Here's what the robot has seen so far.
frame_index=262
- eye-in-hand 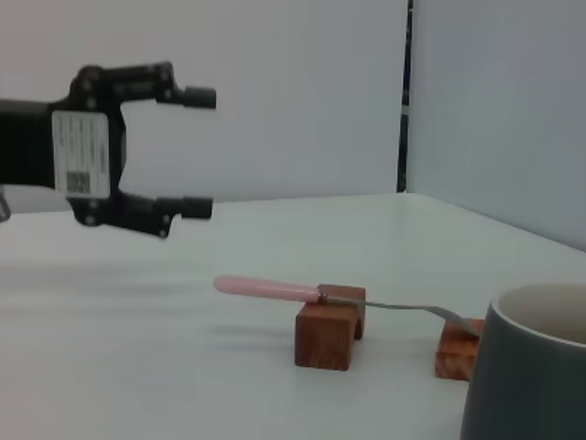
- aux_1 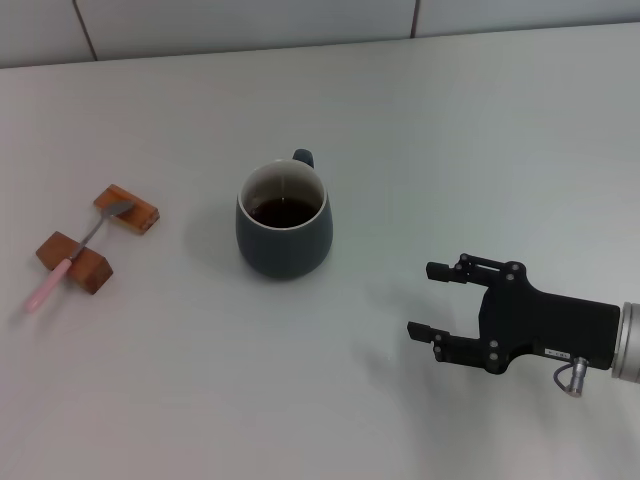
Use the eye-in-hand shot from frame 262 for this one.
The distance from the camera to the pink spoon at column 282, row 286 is 49 centimetres.
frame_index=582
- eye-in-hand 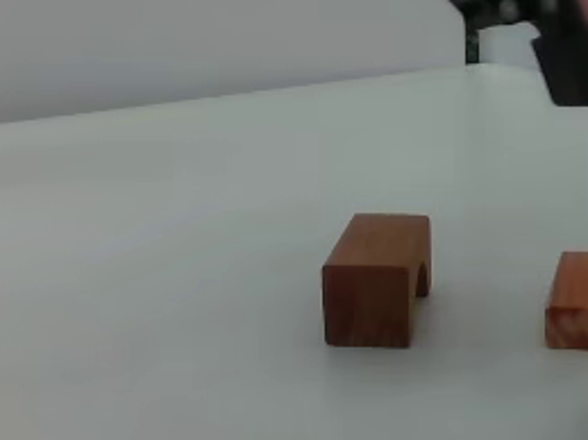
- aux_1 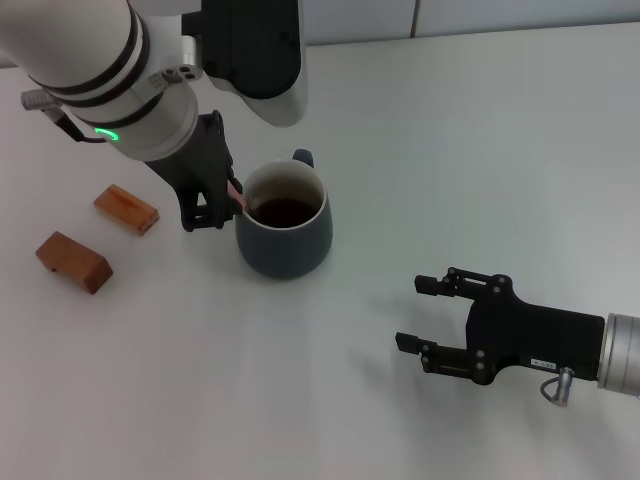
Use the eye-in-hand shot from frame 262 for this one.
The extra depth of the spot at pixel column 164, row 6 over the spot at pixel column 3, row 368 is 36 centimetres.
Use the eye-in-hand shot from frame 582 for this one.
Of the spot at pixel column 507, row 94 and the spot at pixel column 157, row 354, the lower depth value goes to the spot at pixel column 157, row 354.
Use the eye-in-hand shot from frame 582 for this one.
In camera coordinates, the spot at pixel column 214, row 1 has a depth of 86 centimetres.
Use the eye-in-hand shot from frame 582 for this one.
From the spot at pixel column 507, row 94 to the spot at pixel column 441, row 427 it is 47 centimetres.
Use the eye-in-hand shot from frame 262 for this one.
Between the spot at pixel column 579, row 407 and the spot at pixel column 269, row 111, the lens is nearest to the spot at pixel column 579, row 407.
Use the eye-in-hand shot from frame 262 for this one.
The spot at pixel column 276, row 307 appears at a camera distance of 57 centimetres.
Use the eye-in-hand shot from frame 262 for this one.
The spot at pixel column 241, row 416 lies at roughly 41 centimetres from the camera.
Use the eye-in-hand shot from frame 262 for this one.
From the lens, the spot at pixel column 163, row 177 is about 86 centimetres away.
